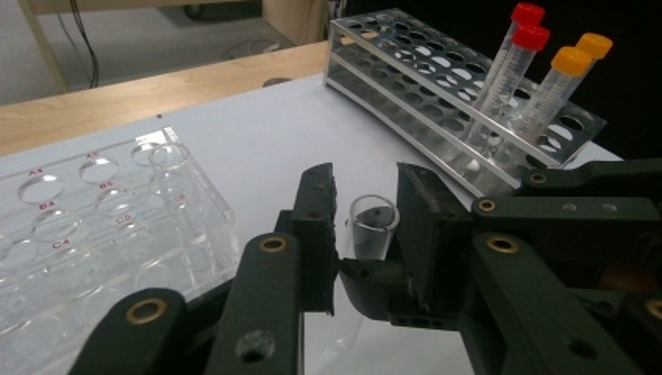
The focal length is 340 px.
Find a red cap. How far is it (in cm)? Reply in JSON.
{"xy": [531, 35], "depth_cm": 22.2}
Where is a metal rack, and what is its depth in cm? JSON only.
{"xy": [403, 69], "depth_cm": 29.8}
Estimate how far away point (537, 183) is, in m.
0.12
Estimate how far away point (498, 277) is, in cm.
6.0
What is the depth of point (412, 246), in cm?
8.9
